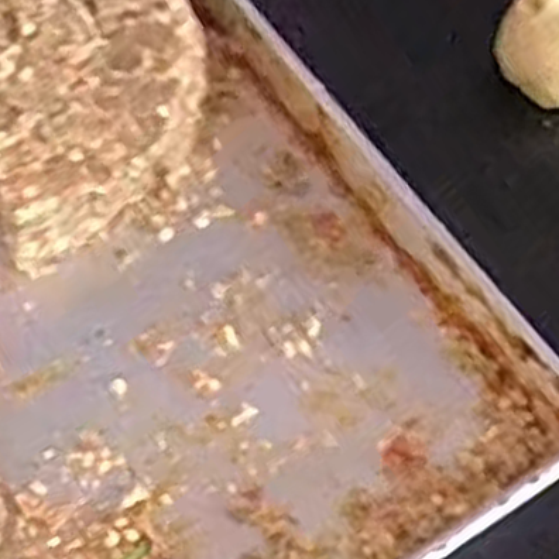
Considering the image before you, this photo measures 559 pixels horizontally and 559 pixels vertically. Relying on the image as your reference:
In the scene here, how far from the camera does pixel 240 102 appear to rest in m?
0.738

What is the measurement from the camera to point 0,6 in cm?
70.3

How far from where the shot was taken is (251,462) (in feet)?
2.023

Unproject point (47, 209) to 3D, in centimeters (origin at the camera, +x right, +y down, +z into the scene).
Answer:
(-13.5, -4.1, 64.0)

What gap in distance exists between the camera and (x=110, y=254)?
686 mm

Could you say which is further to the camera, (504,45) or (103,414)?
(504,45)

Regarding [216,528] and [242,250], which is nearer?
[216,528]

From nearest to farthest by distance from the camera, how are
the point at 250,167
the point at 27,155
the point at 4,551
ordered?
the point at 4,551
the point at 27,155
the point at 250,167

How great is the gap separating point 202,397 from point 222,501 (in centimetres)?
6.6

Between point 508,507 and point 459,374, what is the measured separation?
0.101 metres

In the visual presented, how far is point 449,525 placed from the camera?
1.875 ft

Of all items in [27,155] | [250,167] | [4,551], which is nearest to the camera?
[4,551]

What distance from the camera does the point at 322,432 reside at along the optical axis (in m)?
0.628

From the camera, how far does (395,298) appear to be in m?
0.673

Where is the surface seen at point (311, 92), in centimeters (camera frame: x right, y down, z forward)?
(2.0, -11.6, 69.6)

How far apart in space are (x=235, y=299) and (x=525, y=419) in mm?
186

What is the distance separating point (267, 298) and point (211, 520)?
0.479 ft

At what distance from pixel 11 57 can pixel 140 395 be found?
0.224 metres

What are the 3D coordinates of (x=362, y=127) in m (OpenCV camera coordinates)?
(0.051, -0.093, 0.686)

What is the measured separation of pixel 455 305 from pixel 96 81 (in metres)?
0.259

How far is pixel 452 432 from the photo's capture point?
0.627 meters

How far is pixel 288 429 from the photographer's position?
627 mm

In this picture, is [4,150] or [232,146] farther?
[232,146]
